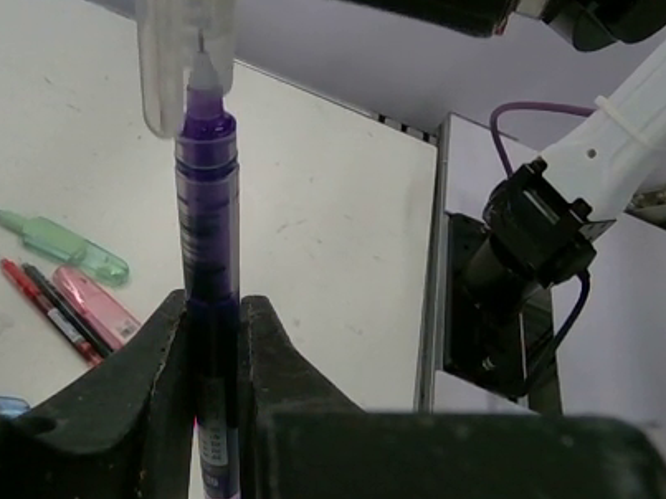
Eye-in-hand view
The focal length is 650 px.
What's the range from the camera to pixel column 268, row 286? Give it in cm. 54.0 centimetres
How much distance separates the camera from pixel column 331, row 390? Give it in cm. 9.2 centimetres
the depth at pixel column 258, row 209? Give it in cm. 59.7 centimetres
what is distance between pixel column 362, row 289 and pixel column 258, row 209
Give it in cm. 12.0 centimetres
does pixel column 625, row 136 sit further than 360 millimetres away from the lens yep
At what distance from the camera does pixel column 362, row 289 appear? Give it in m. 0.582 metres
